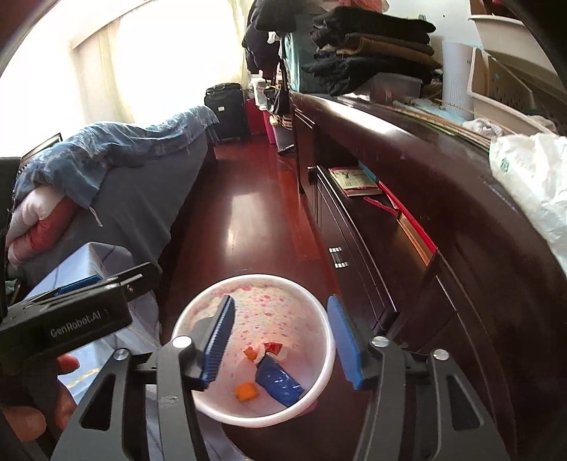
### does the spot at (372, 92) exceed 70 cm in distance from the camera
no

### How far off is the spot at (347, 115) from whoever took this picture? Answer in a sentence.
It's 36 cm away.

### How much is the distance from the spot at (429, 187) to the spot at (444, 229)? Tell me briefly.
Close to 5 cm.

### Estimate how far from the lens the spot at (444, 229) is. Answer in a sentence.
The camera is 18 cm from the spot at (444, 229).

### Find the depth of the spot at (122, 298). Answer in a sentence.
It's 8 cm away.

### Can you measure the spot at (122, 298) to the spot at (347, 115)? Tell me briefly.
Approximately 44 cm.

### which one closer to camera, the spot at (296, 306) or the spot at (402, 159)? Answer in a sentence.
It's the spot at (402, 159).

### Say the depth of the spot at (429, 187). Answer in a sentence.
I'd say 19 cm.

